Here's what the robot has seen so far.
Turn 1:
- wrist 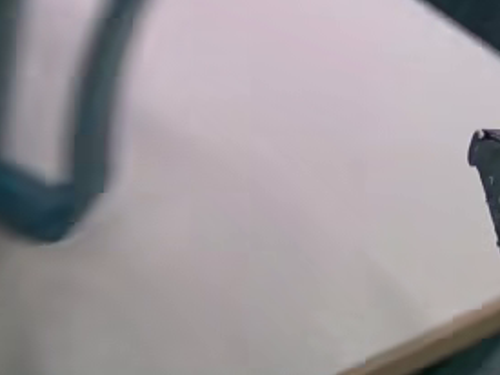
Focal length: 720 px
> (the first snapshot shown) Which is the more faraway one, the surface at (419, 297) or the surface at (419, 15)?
surface at (419, 15)
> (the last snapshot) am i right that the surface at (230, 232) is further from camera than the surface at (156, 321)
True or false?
True
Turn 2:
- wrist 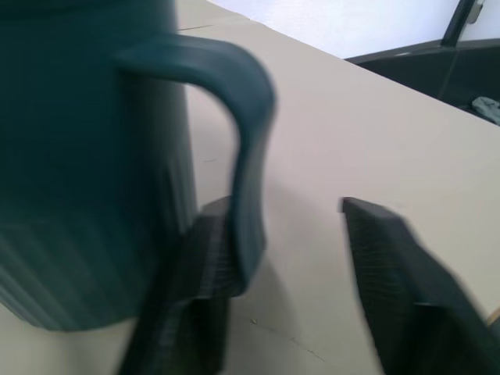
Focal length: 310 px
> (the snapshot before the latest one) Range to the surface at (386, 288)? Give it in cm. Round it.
20
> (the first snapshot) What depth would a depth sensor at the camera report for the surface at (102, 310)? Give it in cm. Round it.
16
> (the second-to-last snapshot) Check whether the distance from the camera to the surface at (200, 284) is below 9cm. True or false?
False
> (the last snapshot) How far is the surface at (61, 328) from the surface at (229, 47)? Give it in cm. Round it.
10
